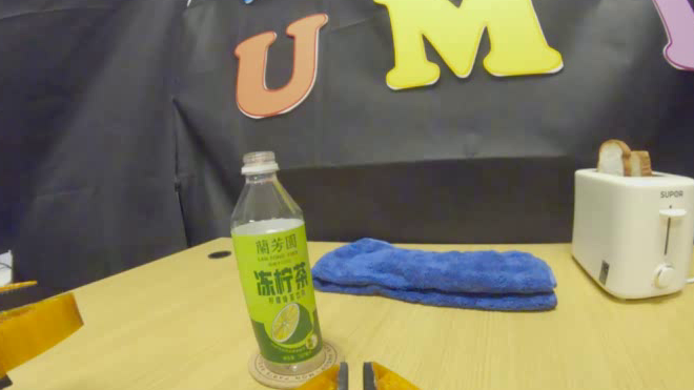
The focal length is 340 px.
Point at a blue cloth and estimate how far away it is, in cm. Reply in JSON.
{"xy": [498, 281], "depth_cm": 37.6}
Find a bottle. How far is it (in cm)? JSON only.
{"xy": [269, 249], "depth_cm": 24.3}
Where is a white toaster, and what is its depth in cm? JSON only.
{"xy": [634, 214], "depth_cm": 29.2}
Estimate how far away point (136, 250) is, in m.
0.91
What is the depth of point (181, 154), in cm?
101.7
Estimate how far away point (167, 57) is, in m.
0.96
